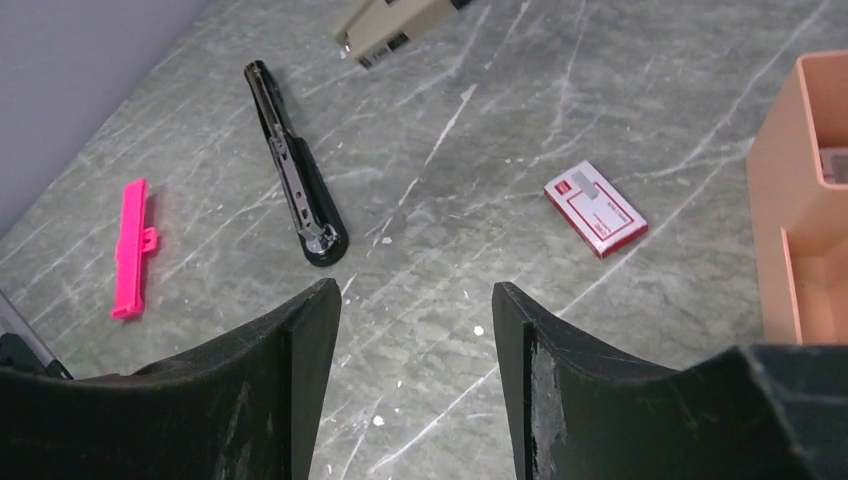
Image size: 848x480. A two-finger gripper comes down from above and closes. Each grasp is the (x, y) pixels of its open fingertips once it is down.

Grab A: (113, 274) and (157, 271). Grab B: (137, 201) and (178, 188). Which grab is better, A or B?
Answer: A

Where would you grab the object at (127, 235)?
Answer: [[113, 263], [170, 233]]

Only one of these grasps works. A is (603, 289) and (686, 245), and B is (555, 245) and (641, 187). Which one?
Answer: B

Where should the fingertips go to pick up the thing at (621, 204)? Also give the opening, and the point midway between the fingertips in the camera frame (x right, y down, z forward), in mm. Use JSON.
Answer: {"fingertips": [[557, 233], [627, 187]], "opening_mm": 62, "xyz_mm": [118, -20, 320]}

